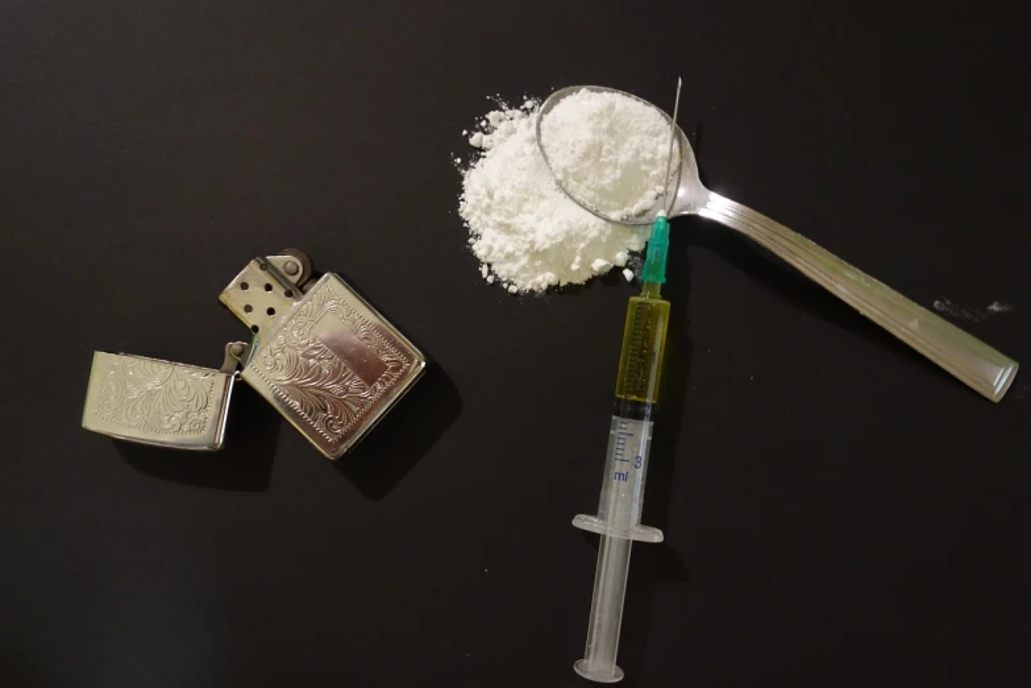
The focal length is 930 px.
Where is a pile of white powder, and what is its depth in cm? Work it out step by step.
Pixel: (540, 207)
Opposite edges: (479, 257), (653, 110)
Apparent size = sqrt((653 - 479)^2 + (257 - 110)^2) = 228 px
Actual size ≈ 6.3 cm
Distance = focal length * actual size / apparent size = 930 * 6.3 / 228 = 25.7 cm
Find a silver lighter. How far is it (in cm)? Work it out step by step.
Pixel: (278, 363)
Opposite edges: (86, 407), (410, 342)
Apparent size = sqrt((410 - 86)^2 + (407 - 342)^2) = 330 px
Actual size ≈ 9.0 cm
Distance = focal length * actual size / apparent size = 930 * 9.0 / 330 = 25.4 cm
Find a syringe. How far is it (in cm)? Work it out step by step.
Pixel: (626, 454)
Opposite edges: (594, 680), (678, 79)
Apparent size = sqrt((678 - 594)^2 + (680 - 79)^2) = 607 px
Actual size ≈ 16.4 cm
Distance = focal length * actual size / apparent size = 930 * 16.4 / 607 = 25.1 cm
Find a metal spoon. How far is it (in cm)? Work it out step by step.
Pixel: (818, 268)
Opposite edges: (541, 110), (1011, 378)
Apparent size = sqrt((1011 - 541)^2 + (378 - 110)^2) = 541 px
Actual size ≈ 14.5 cm
Distance = focal length * actual size / apparent size = 930 * 14.5 / 541 = 24.9 cm
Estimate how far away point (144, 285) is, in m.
0.266
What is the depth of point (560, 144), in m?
0.253
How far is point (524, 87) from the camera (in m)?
0.262
